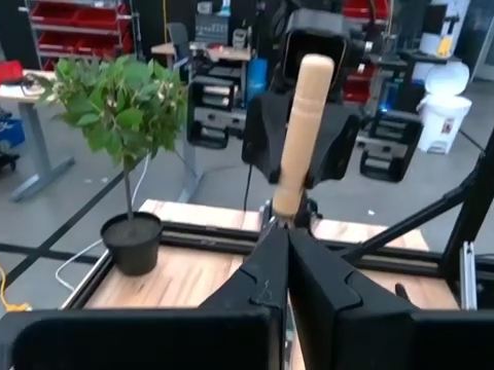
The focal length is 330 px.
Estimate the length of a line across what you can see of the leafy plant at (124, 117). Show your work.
Actual size ≈ 19.3 cm
Edge pixels: (89, 144), (179, 77)
Size in pixels = √((179 - 89)² + (144 - 77)²) = 112 px
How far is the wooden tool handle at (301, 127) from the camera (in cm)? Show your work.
Actual size ≈ 8.9 cm
Edge pixels: (280, 216), (320, 55)
Size in pixels = √((320 - 280)² + (216 - 55)²) = 166 px
Distance = focal length · actual size / size in pixels = 330 · 8.9 / 166 = 17.7 cm
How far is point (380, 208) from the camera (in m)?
2.672
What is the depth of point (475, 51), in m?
5.170
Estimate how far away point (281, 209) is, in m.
0.194
